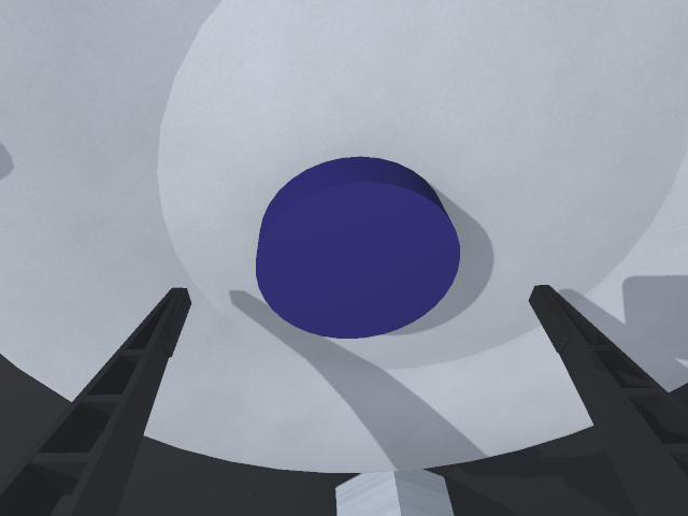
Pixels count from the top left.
Q1. i need the depth for the surface at (521, 378)
(A) 17 centimetres (B) 37 centimetres
A1. (A) 17 centimetres

Q2. distance from camera to the cap at pixel (356, 248)?
(A) 11 centimetres (B) 18 centimetres
A2. (A) 11 centimetres

Q3. Please tell me the depth of the plate at pixel (230, 101) as seen from the camera.
(A) 10 centimetres (B) 41 centimetres (C) 20 centimetres (D) 84 centimetres
A3. (A) 10 centimetres

Q4. How much more distant than the surface at (396, 44) is the surface at (525, 419)?
(A) 9 centimetres (B) 6 centimetres
A4. (A) 9 centimetres

Q5. Where along the depth axis is the surface at (520, 467), counting from the camera?
(A) 55 centimetres (B) 26 centimetres (C) 12 centimetres (D) 116 centimetres
A5. (B) 26 centimetres

Q6. The surface at (520, 130) or the surface at (650, 283): which one is farther away from the camera?
(A) the surface at (520, 130) (B) the surface at (650, 283)
A6. (B) the surface at (650, 283)

